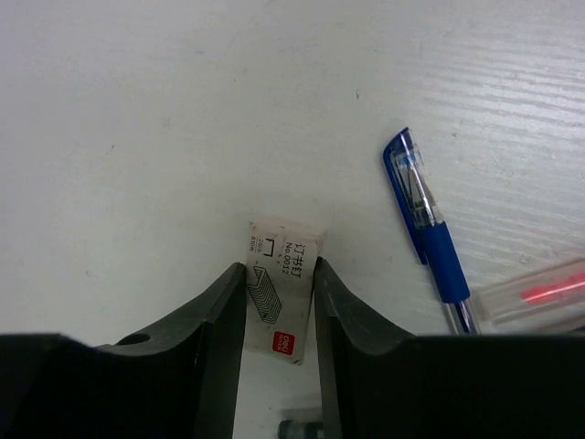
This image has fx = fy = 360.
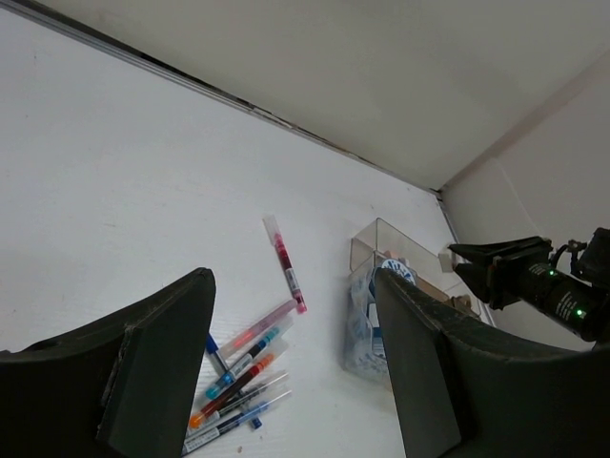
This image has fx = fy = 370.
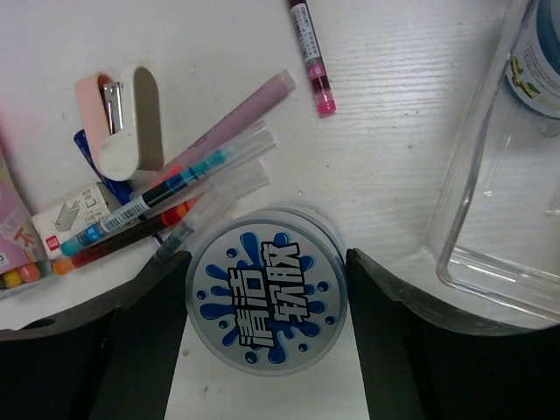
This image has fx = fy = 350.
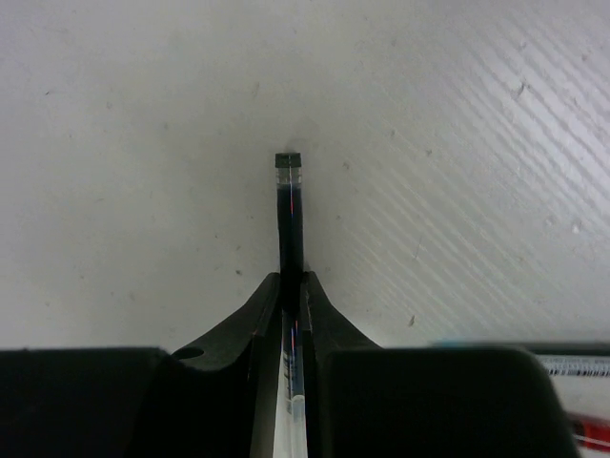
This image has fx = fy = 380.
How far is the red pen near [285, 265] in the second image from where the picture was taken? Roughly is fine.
It's 487mm away.

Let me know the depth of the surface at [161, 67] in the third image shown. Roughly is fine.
211mm from the camera.

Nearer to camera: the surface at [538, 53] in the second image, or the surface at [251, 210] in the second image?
the surface at [251, 210] in the second image

